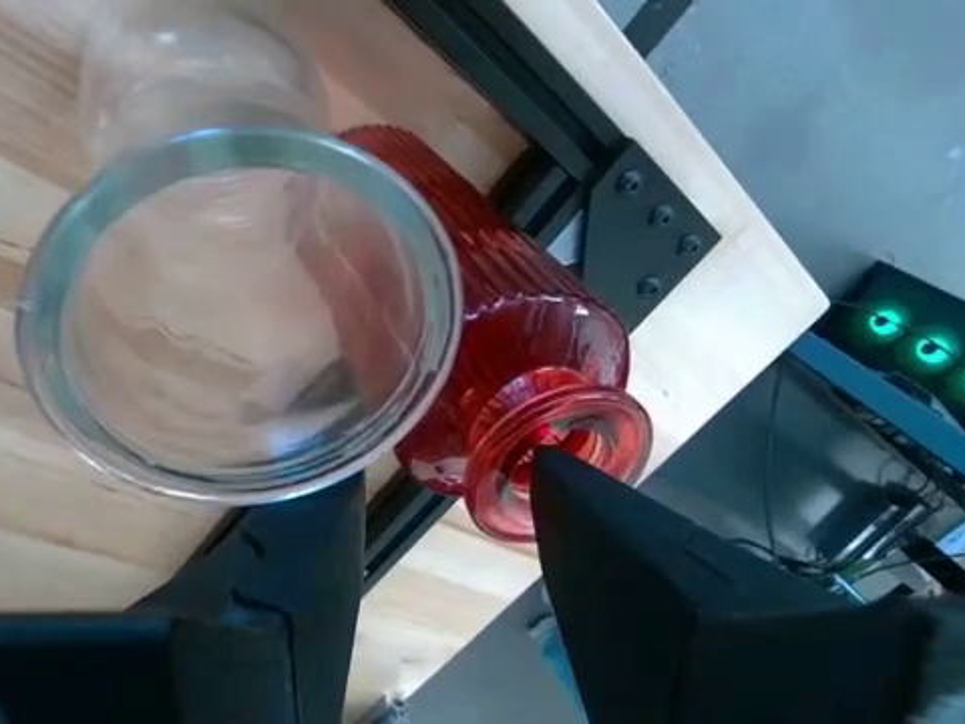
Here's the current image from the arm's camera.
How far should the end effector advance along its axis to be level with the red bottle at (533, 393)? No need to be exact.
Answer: 0.01 meters
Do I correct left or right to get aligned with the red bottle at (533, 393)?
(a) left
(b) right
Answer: (b)
